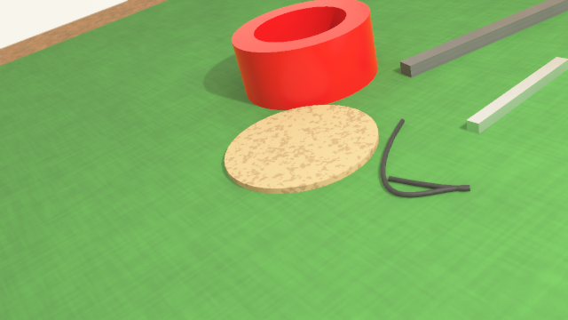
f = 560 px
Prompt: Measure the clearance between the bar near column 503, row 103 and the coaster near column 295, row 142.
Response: 2.2 inches

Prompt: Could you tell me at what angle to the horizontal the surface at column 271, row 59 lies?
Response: 90°

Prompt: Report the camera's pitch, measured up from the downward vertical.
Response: 59°

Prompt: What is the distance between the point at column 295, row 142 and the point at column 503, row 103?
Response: 5.3 inches

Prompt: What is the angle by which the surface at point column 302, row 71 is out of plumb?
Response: 0°

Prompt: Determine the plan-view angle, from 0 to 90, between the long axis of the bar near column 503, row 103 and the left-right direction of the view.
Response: 38°

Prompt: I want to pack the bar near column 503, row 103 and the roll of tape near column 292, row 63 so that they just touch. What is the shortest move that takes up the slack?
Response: 4.1 inches

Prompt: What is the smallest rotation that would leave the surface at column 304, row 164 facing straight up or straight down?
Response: 0°

